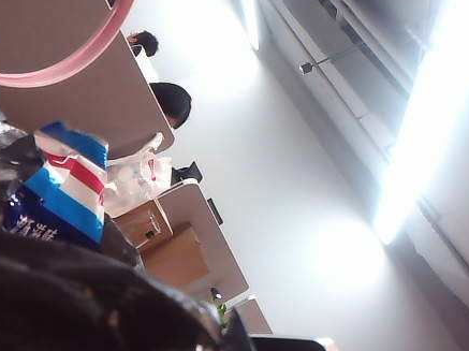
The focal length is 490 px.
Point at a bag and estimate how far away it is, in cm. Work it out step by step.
Pixel: (137, 176)
Edge pixels: (124, 157), (149, 200)
Apparent size = sqrt((149 - 124)**2 + (200 - 157)**2) = 50 px
Physical size ~ 11.1 cm
Distance = focal length * physical size / apparent size = 490 * 11.1 / 50 = 108.8 cm
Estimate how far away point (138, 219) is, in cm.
109.6
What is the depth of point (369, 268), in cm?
494.9
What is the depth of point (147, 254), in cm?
140.3
